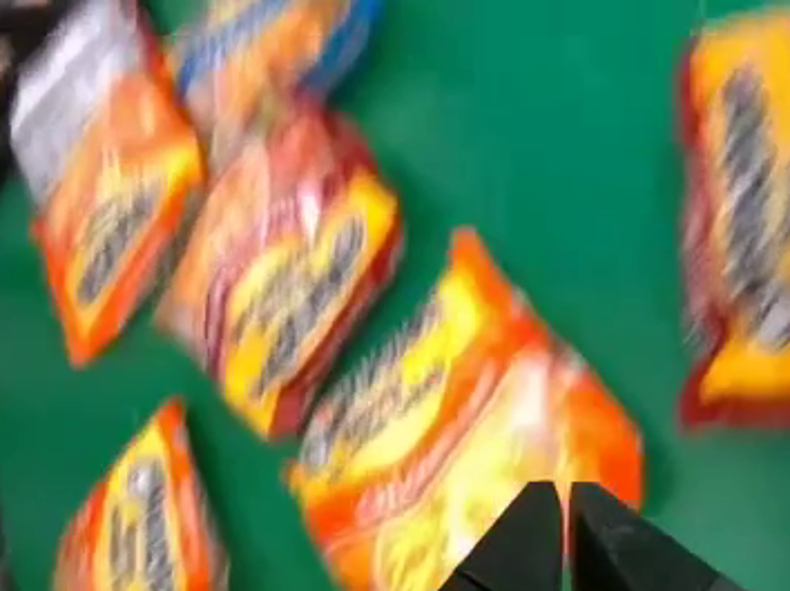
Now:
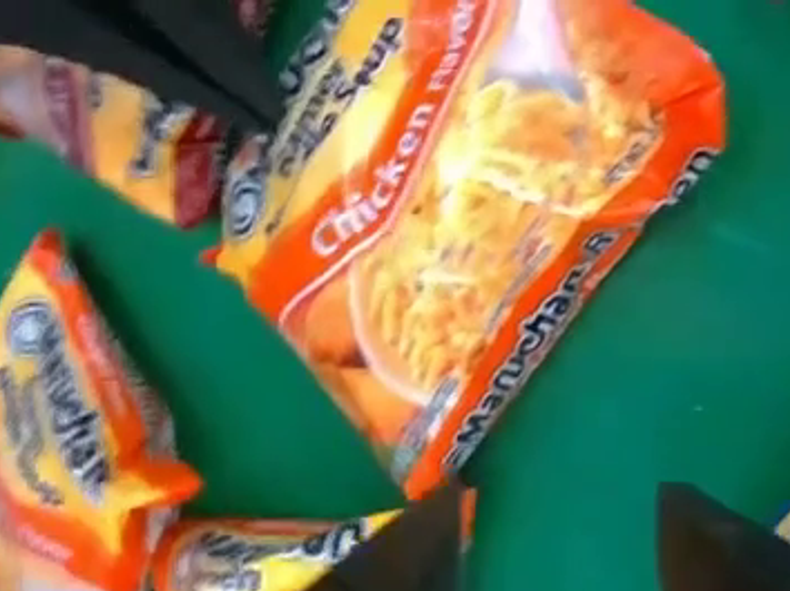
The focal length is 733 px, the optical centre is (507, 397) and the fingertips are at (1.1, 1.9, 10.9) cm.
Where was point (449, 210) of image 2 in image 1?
[451, 514]
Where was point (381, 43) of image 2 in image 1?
[428, 378]
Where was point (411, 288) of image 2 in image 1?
[417, 559]
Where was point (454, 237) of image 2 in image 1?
[450, 533]
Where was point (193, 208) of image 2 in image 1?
[282, 429]
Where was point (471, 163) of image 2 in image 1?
[471, 486]
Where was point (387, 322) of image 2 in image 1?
[395, 576]
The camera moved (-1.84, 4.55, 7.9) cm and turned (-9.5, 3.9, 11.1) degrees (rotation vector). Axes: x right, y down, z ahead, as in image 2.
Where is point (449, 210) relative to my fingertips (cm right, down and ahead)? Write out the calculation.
Match in image 1: (451, 514)
Lens distortion: small
Corrected for the turn = (451, 514) rotated by (9.5, -3.9, -11.1) degrees = (414, 406)
Disparity in y = 406 - 210 = 196 px
Pixels from centre = 406 - 397 = 9 px
Depth = (focal length * move down - pixels from centre * move ahead) / disparity = (733 * 4.55 - 9 * 7.9) / 196 = (3335.15 - 71.1) / 196 = 3264.05 / 196 = 16.7 cm
Right of the camera = (x - centre x) * depth / focal length = (449 - 507) * 16.7 / 733 = -1.3 cm
Down from the camera = (y - centre y) * depth / focal length = (210 - 397) * 16.7 / 733 = -4.3 cm
From the fingertips = (right, down, depth) - fingertips = (-1.3, -4.3, 16.7) - (1.1, 1.9, 10.9) = (-2.4, -6.2, 5.8) cm
Would the fingertips close on that exact spot? no
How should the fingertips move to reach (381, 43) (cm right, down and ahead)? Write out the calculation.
Match in image 1: (428, 378)
Lens distortion: small
Corrected for the turn = (428, 378) rotated by (9.5, -3.9, -11.1) degrees = (361, 276)
Disparity in y = 276 - 43 = 233 px
Pixels from centre = 276 - 397 = -121 px
Depth = (focal length * move down - pixels from centre * move ahead) / disparity = (733 * 4.55 - (-121) * 7.9) / 233 = (3335.15 - (-955.9)) / 233 = 4291.05 / 233 = 18.4 cm
Right of the camera = (x - centre x) * depth / focal length = (381 - 507) * 18.4 / 733 = -3.2 cm
Down from the camera = (y - centre y) * depth / focal length = (43 - 397) * 18.4 / 733 = -8.9 cm
From the fingertips = (right, down, depth) - fingertips = (-3.2, -8.9, 18.4) - (1.1, 1.9, 10.9) = (-4.3, -10.8, 7.5) cm
Would the fingertips close on that exact spot? no
